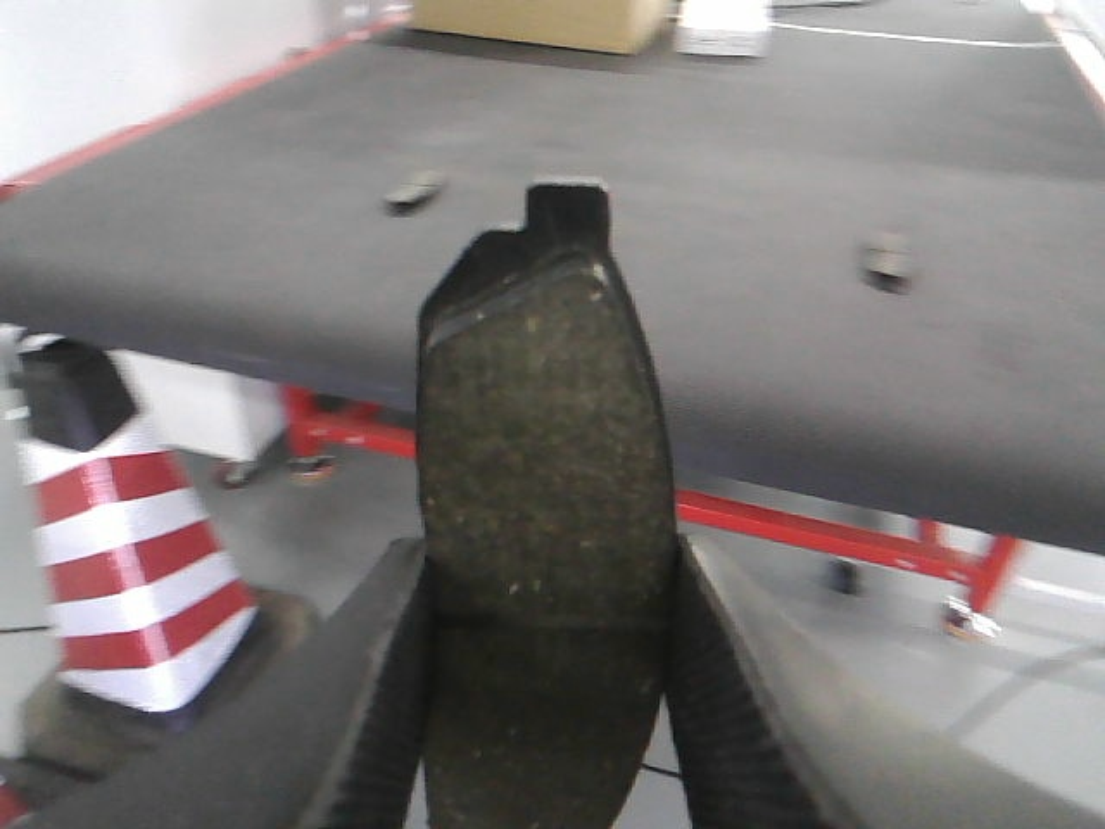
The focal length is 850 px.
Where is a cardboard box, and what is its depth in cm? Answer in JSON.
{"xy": [618, 26], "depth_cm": 151.0}
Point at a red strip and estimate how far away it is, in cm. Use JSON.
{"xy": [140, 648], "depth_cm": 118.9}
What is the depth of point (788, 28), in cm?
173.7
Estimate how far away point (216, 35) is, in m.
1.348
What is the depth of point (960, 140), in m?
1.185
